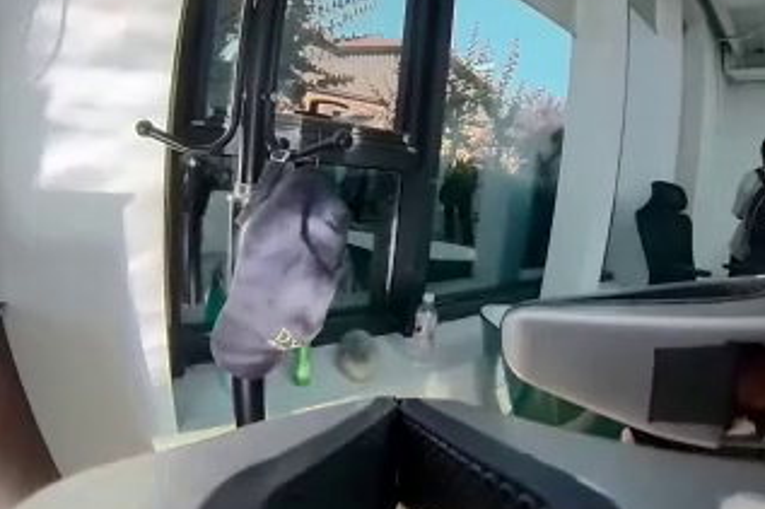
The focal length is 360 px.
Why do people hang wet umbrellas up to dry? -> Hanging them lets the water drip off and air reach the fabric, which helps prevent mildew.
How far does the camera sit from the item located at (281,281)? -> The item located at (281,281) sits 15 inches from the camera.
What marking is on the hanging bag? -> It has a small, light yellowish logo that looks like letters near the bottom.
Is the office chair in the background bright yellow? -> No, the office chair is black.
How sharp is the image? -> Soft and somewhat blurry.
